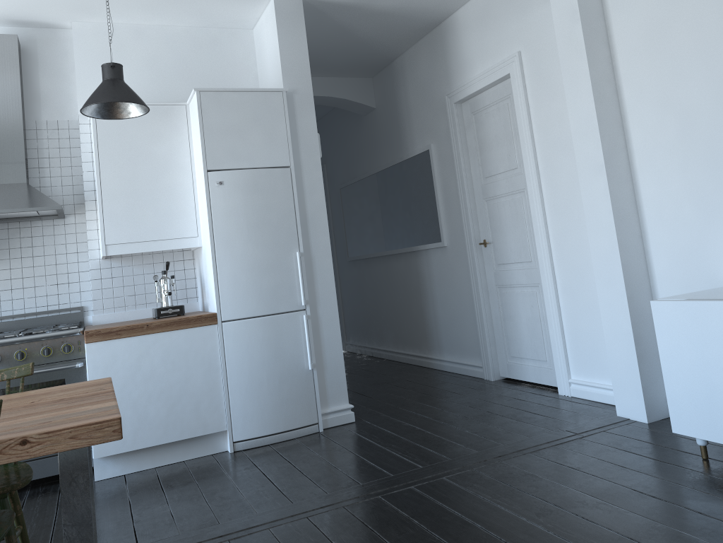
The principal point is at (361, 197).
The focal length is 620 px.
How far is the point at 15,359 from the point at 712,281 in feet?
13.0

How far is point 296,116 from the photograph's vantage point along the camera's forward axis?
4507 mm

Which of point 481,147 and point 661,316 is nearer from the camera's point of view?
point 661,316

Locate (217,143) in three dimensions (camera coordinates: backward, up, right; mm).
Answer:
(-4180, 358, -966)

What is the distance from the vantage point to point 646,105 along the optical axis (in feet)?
11.8

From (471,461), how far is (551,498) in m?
0.63

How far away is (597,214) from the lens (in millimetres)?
3713

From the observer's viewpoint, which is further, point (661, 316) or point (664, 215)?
point (664, 215)

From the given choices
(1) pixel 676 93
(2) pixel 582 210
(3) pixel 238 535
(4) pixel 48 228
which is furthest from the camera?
(4) pixel 48 228

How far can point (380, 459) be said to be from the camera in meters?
3.43

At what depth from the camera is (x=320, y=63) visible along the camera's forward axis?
6.21 m

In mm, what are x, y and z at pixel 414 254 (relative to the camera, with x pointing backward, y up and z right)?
(-6260, -579, 530)

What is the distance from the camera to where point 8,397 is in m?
2.46

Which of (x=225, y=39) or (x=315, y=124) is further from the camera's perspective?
(x=225, y=39)

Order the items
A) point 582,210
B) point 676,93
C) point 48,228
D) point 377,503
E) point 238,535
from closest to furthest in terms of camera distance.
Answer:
1. point 238,535
2. point 377,503
3. point 676,93
4. point 582,210
5. point 48,228

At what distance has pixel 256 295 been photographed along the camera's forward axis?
4.11 meters

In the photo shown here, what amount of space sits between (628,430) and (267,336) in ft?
7.28

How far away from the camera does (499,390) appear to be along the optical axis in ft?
15.6

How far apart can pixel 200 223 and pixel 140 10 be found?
164 cm

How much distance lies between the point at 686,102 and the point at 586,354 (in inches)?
69.8

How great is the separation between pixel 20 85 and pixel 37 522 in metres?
2.83

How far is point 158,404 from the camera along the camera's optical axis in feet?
12.5

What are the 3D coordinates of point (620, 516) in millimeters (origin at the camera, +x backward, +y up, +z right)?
(-2372, -1216, 987)
